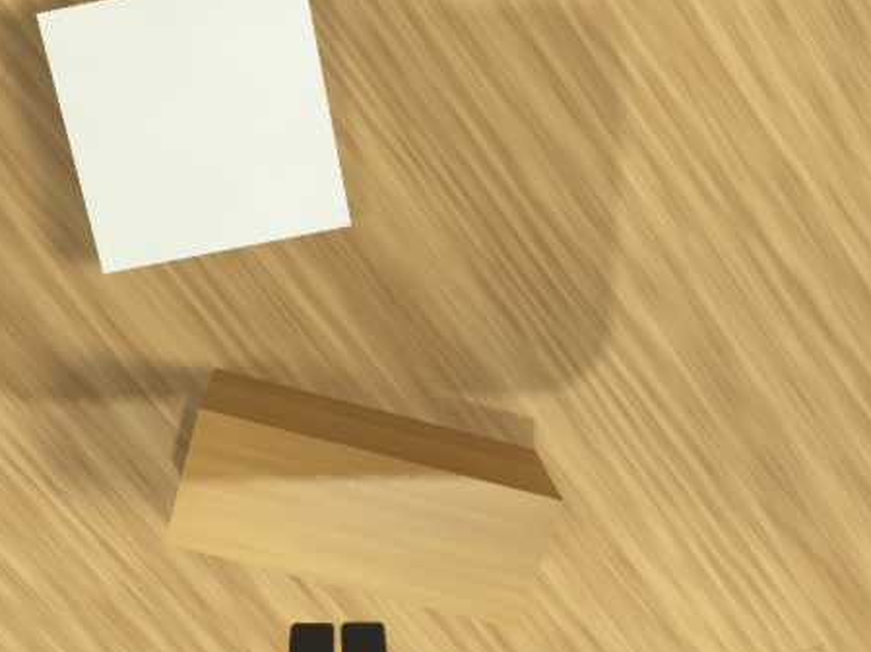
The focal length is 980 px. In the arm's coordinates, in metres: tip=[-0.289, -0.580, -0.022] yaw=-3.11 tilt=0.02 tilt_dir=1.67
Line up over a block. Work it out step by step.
Block: at (363, 499)
Spot straight below the gripper: (335, 516)
Gap right in the picture: about 0.006 m
Gap up in the picture: about 0.004 m
Picture right, in the arm's axes = (cos(yaw), sin(yaw)) = (cos(-3.11), sin(-3.11)) = (-1.000, -0.032)
Picture up, in the arm's axes = (-sin(yaw), cos(yaw)) = (0.032, -1.000)
Move = gap right * picture right + gap up * picture up = 0.006 * (-1.000, -0.032) + 0.004 * (0.032, -1.000) = (-0.006, -0.004) m
Target = tip + move = (-0.289, -0.580) + (-0.006, -0.004) = (-0.295, -0.584) m
Distance to move = sqrt((-0.006)^2 + (-0.004)^2) = 0.007 m
Lined up to begin with (within 0.02 m)? 0.007 < 0.02, so yes
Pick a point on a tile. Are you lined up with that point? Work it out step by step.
Tile: at (196, 117)
Spot straight below the gripper: (335, 516)
Gap right in the picture: about -0.027 m
Gap up in the picture: about 0.082 m
Picture right, in the arm's axes = (cos(yaw), sin(yaw)) = (cos(-3.11), sin(-3.11)) = (-1.000, -0.032)
Picture up, in the arm's axes = (-sin(yaw), cos(yaw)) = (0.032, -1.000)
Move = gap right * picture right + gap up * picture up = -0.027 * (-1.000, -0.032) + 0.082 * (0.032, -1.000) = (0.030, -0.081) m
Target = tip + move = (-0.289, -0.580) + (0.030, -0.081) = (-0.259, -0.661) m
Distance to move = sqrt(0.030^2 + (-0.081)^2) = 0.086 m
Lined up (within 0.02 m)? 0.086 >= 0.02, so no
